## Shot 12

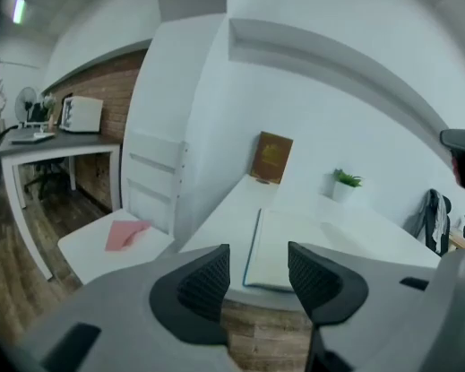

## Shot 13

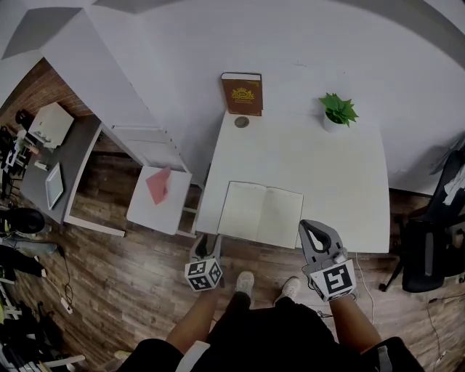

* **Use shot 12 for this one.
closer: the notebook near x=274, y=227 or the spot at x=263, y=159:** The notebook near x=274, y=227
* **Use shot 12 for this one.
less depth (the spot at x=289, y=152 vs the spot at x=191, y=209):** The spot at x=289, y=152
